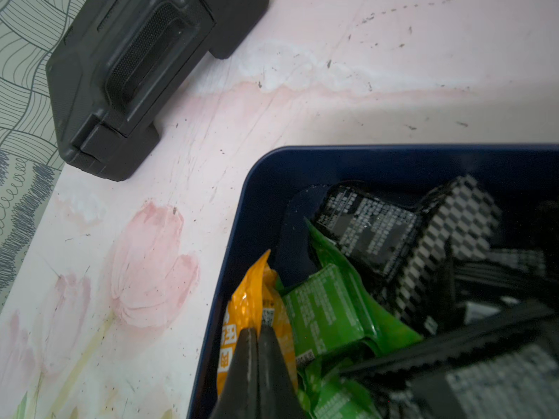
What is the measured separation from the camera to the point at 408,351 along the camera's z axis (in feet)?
0.25

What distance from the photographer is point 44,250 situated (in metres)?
0.29

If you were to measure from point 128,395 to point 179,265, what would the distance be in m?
0.10

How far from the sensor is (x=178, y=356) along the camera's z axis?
172 millimetres

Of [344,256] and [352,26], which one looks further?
[352,26]

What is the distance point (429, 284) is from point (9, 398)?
0.43 m

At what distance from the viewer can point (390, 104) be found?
15.5 centimetres

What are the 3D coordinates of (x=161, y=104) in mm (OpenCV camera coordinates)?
(-109, -91, 207)

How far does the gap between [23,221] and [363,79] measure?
19.43 inches

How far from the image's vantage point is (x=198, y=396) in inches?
3.88

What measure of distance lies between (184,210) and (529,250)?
0.669 ft

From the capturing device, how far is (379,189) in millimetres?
134

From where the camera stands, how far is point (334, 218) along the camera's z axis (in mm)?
128

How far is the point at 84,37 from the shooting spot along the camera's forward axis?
22.4 cm

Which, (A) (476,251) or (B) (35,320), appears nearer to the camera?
(A) (476,251)

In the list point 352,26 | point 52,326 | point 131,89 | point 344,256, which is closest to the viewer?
point 344,256

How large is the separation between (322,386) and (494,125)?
0.15 meters

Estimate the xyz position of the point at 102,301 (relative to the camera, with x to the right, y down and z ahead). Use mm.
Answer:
(-175, 85, 218)

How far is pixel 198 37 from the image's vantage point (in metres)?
0.19

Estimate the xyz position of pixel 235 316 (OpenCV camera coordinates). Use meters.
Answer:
(-0.018, 0.040, 0.094)

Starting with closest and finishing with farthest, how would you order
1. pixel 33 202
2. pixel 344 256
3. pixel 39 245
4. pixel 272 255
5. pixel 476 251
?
pixel 476 251 → pixel 344 256 → pixel 272 255 → pixel 39 245 → pixel 33 202

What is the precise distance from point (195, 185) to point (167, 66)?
0.10 meters

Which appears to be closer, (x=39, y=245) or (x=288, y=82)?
(x=288, y=82)
